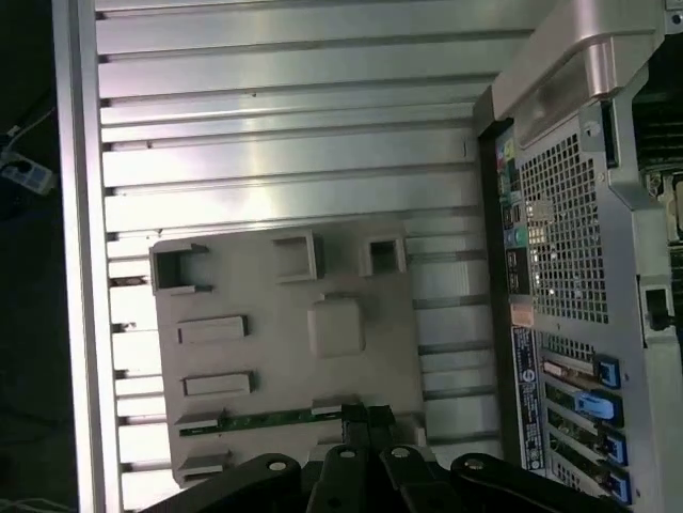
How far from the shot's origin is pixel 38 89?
1.175m

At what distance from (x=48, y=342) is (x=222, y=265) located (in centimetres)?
107.6

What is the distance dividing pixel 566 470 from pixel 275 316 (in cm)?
25.2

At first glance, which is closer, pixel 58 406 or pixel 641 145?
pixel 641 145

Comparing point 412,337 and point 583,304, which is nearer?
point 583,304

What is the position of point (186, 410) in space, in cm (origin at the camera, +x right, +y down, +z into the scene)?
(-12.8, 12.3, 34.7)

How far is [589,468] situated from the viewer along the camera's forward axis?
0.922 feet

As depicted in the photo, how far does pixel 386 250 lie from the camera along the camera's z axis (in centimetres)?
34.5

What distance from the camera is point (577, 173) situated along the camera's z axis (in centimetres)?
24.4

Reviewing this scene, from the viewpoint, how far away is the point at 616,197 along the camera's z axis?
213 millimetres

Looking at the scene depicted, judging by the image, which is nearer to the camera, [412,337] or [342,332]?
[342,332]

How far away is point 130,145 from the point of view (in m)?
0.367

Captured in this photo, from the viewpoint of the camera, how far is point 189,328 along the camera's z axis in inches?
13.50

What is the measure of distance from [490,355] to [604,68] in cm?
23.5

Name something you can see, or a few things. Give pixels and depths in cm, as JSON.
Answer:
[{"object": "tray", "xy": [268, 322], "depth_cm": 35.3}]

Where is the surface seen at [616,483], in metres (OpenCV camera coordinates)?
(0.151, 0.122, 0.230)

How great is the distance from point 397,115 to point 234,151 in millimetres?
146

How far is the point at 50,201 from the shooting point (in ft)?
3.778
